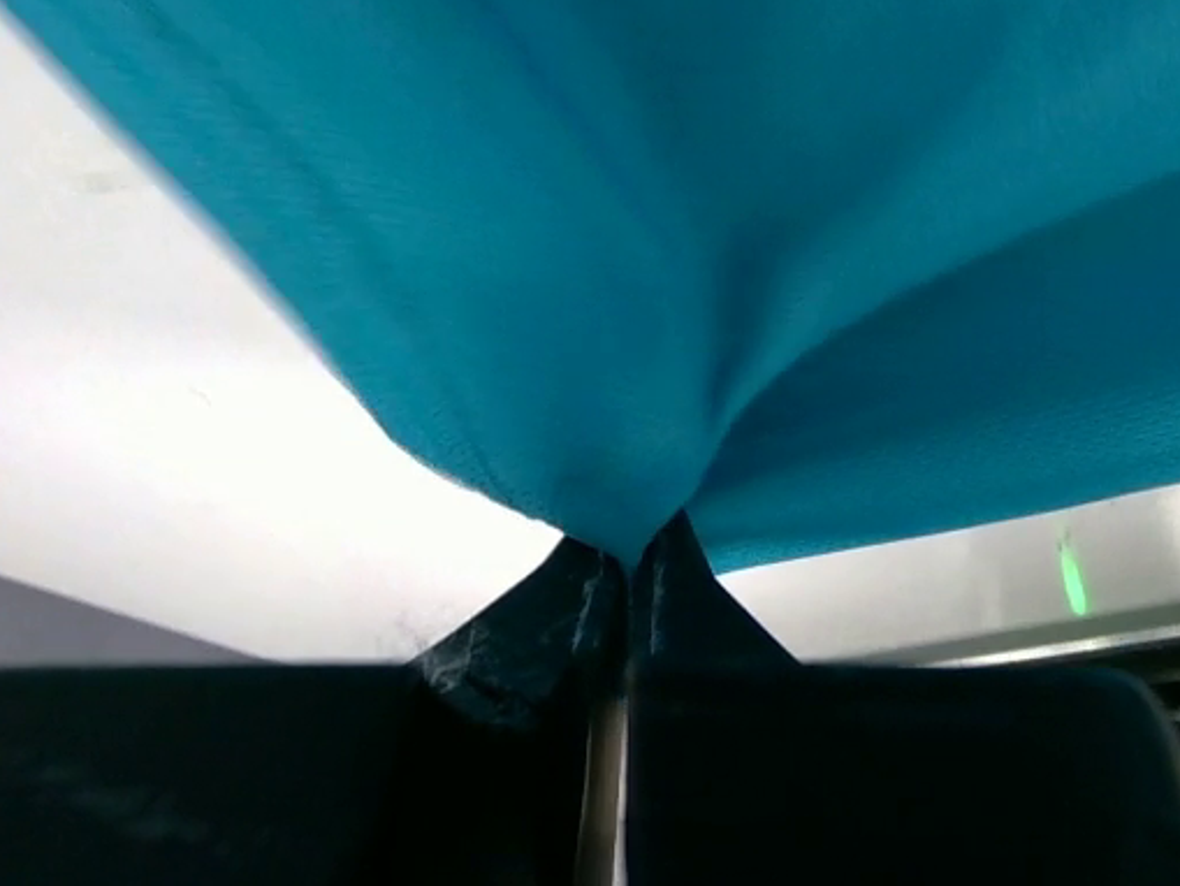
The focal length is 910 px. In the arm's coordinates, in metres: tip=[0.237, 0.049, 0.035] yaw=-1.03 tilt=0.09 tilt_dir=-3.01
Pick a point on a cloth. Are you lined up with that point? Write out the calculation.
Cloth: pixel (814, 200)
Spot straight below the gripper: (647, 388)
Error right in the picture ≈ 0.024 m
Error up in the picture ≈ 0.049 m
Picture right, in the arm's axes = (cos(yaw), sin(yaw)) = (cos(-1.03), sin(-1.03)) = (0.515, -0.857)
Picture up, in the arm's axes = (-sin(yaw), cos(yaw)) = (0.857, 0.515)
Move = error right × picture right + error up × picture up = 0.024 × (0.515, -0.857) + 0.049 × (0.857, 0.515) = (0.054, 0.005) m
New position = tip + move = (0.237, 0.049) + (0.054, 0.005) = (0.291, 0.054) m
Length of the move = √(0.054² + 0.005²) = 0.054 m
Lined up (within 0.02 m)? 0.054 ≥ 0.02, so no
